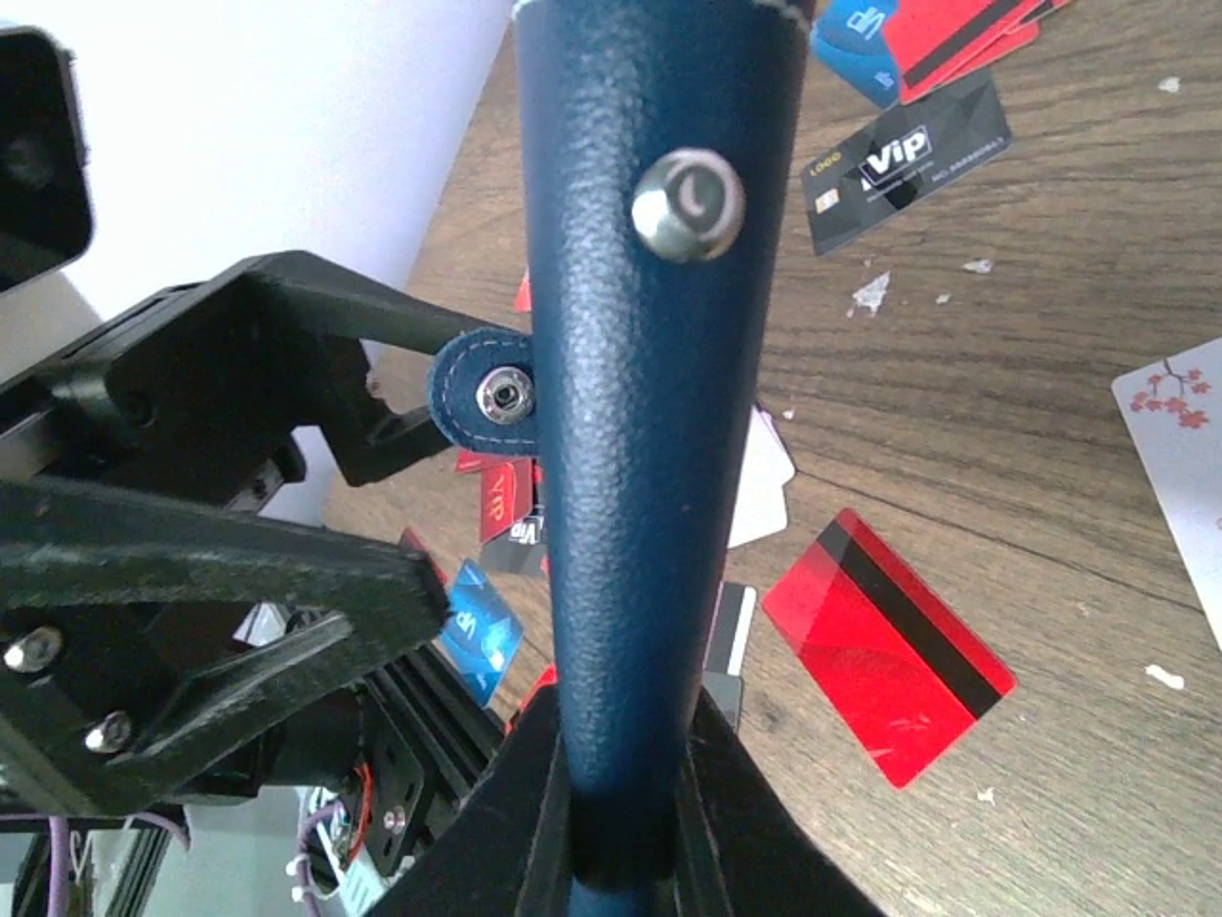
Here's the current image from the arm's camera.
**How wide is the red card at pixel (898, 663), so I know how far to open the claw, in centimetres? Roughly is fine.**
5 centimeters

**The red card at pixel (898, 663) — real length, in centimetres? Roughly is fine.**
8 centimeters

